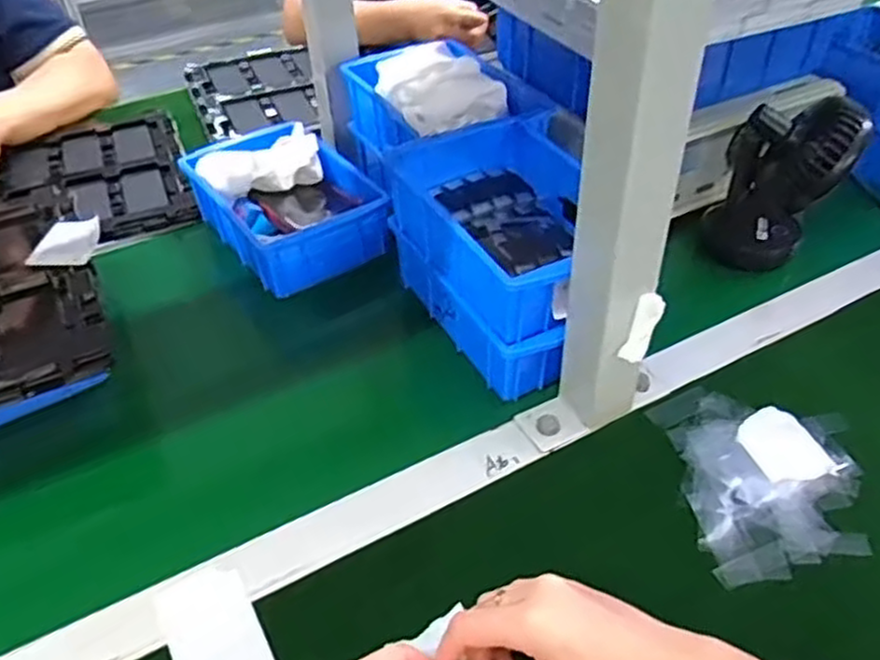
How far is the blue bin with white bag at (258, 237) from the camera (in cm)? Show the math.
Edge pixels: (219, 236), (362, 172)
True size: about 15.5 cm
Size in pixels = sqrt((362 - 219)^2 + (236 - 172)^2) = 157 px
Focal length: about 740 px
Distance from the camera = focal length * true size / size in pixels = 740 * 15.5 / 157 = 73.1 cm
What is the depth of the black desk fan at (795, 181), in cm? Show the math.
Edge pixels: (838, 95), (719, 263)
True size: about 19.3 cm
Size in pixels = sqrt((838 - 719)^2 + (263 - 95)^2) = 206 px
Distance from the camera = focal length * true size / size in pixels = 740 * 19.3 / 206 = 69.3 cm
